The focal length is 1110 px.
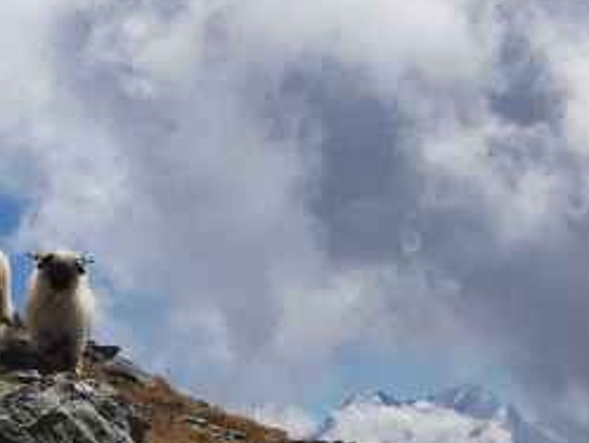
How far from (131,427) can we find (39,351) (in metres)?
5.51

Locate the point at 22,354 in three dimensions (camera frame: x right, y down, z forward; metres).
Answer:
(-5.90, 2.88, 23.71)

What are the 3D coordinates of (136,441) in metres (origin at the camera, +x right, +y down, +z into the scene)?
(-2.75, 3.82, 19.09)

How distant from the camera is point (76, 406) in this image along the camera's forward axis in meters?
16.9

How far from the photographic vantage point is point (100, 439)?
1666cm

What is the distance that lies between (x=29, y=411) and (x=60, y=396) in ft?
2.91

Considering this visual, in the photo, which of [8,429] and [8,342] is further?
[8,342]

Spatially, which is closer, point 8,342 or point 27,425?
point 27,425

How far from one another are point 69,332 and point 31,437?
27.8ft

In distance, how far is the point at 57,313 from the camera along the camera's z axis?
2400 cm

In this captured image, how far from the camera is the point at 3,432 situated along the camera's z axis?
1553 cm

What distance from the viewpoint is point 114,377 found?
27333 mm

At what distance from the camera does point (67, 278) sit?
24.2 metres

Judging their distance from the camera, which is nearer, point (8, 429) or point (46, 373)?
point (8, 429)

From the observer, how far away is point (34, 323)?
24061 millimetres

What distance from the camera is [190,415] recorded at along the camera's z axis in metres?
26.5

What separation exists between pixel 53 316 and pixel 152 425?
138 inches

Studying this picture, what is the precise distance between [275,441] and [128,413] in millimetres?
8013

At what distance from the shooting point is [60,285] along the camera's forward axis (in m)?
24.1

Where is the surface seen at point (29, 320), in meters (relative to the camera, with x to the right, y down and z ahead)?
(-5.84, 2.19, 24.13)

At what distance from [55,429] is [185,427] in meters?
8.48
